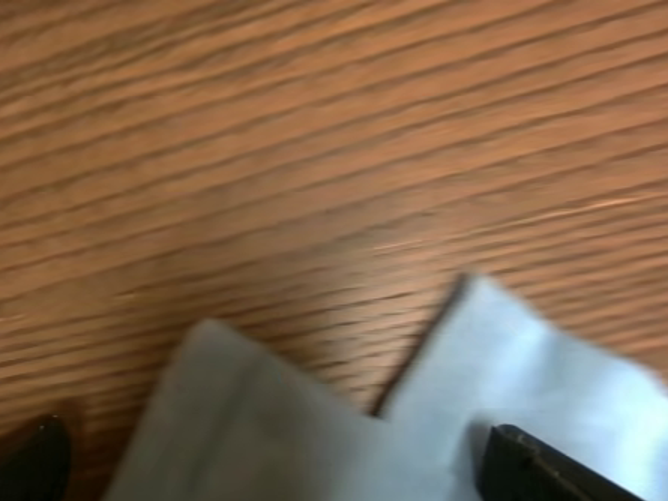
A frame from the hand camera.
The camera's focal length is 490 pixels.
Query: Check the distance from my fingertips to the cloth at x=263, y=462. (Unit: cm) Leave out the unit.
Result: 1.1
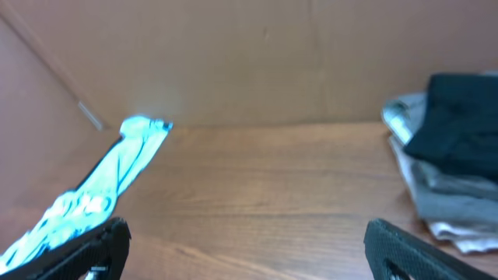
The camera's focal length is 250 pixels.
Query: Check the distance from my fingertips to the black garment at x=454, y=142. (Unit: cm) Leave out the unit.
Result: 37.6
